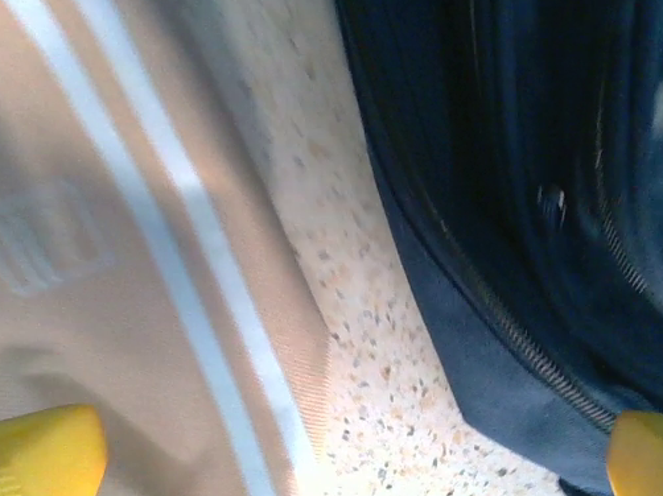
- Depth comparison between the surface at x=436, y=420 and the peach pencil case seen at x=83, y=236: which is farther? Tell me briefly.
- Looks like the surface at x=436, y=420.
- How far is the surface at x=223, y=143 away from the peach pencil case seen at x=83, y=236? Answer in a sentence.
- My estimate is 1.8 inches.
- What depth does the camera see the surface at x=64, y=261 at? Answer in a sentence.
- The camera is 5.5 inches from the surface at x=64, y=261.
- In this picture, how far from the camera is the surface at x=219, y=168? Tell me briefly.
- Looks like 5.8 inches.
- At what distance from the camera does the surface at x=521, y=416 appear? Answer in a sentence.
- I'd say 6.1 inches.
